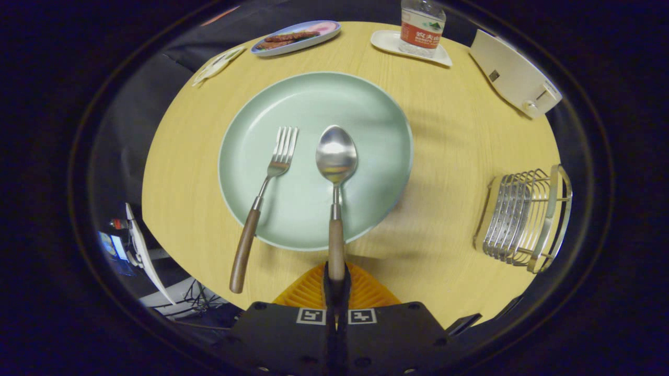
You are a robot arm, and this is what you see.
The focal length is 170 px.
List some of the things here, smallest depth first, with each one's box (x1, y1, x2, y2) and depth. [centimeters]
1. light green plate: [218, 72, 413, 251], 15.3 cm
2. metal fork: [229, 127, 298, 293], 15.9 cm

